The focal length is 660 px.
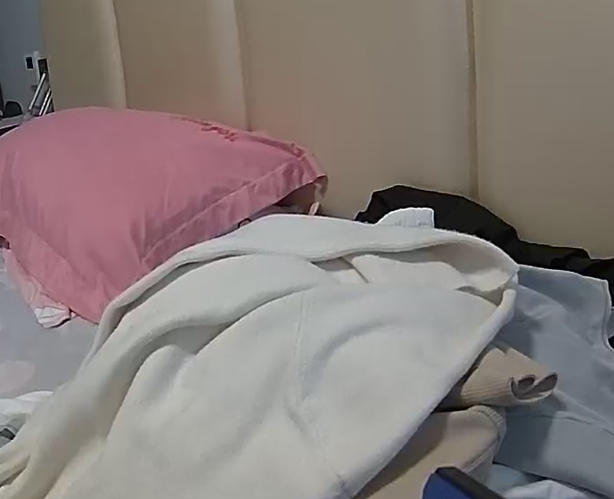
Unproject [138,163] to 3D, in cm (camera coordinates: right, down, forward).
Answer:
(-25.2, -13.3, 98.2)

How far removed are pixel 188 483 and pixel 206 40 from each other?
1.028 m

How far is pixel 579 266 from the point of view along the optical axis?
69.4cm

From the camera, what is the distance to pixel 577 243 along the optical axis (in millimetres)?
746

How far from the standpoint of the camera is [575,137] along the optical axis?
0.714 m

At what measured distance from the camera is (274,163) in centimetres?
102.2

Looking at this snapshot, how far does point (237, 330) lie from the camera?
35.2cm

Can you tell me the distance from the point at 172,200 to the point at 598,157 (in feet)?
1.882

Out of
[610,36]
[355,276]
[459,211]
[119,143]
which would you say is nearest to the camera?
[355,276]

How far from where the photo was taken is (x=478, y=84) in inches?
31.29

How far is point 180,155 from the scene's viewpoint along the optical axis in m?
0.994

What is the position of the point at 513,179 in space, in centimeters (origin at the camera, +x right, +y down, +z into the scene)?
(25.6, -8.8, 79.3)

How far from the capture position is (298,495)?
28.1 centimetres

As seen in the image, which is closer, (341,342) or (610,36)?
(341,342)

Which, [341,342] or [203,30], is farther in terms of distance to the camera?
[203,30]

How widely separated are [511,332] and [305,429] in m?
0.138

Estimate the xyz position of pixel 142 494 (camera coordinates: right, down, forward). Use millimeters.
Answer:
(-81, 123, 312)

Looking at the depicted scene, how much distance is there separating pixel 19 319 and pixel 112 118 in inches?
17.37

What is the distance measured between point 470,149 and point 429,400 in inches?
23.61

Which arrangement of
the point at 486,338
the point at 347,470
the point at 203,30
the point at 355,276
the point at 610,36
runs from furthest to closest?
the point at 203,30
the point at 610,36
the point at 355,276
the point at 486,338
the point at 347,470

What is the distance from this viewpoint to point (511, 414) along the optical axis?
1.017 ft

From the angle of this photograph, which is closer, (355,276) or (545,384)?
(545,384)

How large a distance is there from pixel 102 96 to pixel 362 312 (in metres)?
1.391
